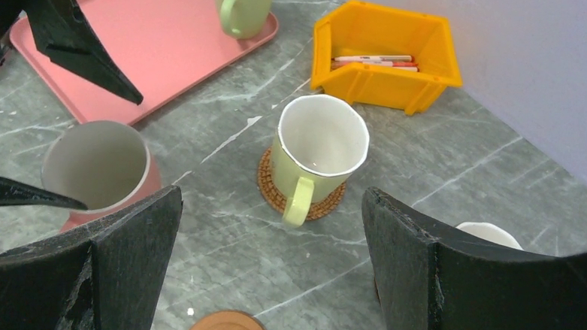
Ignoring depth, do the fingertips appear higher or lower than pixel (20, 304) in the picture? The fingertips are higher in the picture.
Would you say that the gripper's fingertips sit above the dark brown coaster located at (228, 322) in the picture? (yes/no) Yes.
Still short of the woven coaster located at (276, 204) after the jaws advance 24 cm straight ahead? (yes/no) No
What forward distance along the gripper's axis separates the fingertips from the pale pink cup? About 10.6 cm along the axis.
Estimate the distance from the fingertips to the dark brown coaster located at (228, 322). It's 21.9 cm.
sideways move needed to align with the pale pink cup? Looks like 17.1 cm to the left.
